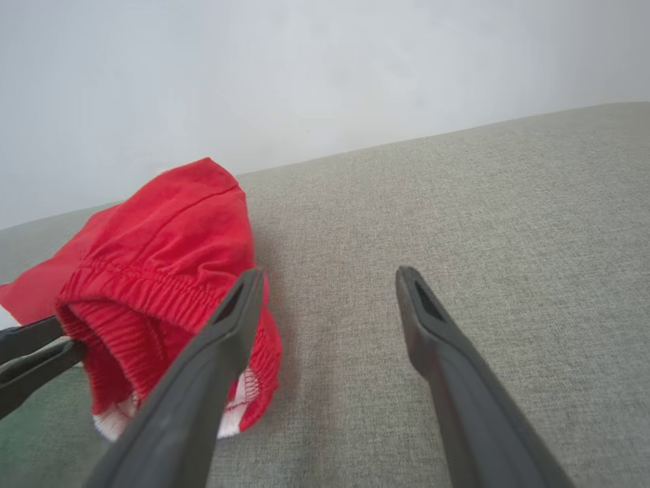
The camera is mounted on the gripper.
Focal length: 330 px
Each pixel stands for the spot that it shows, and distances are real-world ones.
**Distance, the spot at 460,362 to the spot at 586,51?**
Roughly 23.0 in in a straight line.

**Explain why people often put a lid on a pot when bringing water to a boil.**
A lid traps heat and steam, so the water boils faster.

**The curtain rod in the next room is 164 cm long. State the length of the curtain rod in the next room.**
The curtain rod in the next room is 164 cm long.

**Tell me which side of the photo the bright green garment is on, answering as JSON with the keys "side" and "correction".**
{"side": "left", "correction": "The garment is red, not bright green."}

**In the actual world, the garment at 210,244 is how far from the spot at 618,125?**
15.0 in

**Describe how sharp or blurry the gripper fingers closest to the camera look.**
The nearest gripper fingers look slightly soft and out of focus.

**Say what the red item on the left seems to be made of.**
Soft fabric

**Work out how far the spot at 382,202 is from the spot at 556,65.**
Approximately 16.0 in.

